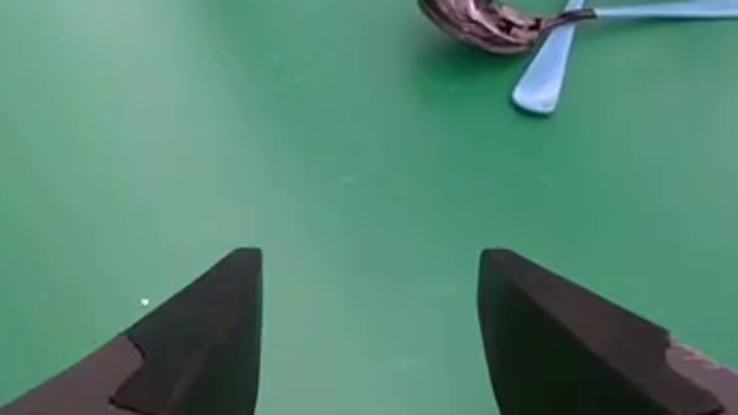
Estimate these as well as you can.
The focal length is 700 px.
- Is the spot at pixel (644, 306) further away from the camera than the spot at pixel (588, 80)?
- No.
- Is the spot at pixel (543, 190) further away from the camera than the spot at pixel (412, 366)?
- Yes.
- Is the spot at pixel (218, 102) further away from the camera than the spot at pixel (356, 295)?
- Yes.
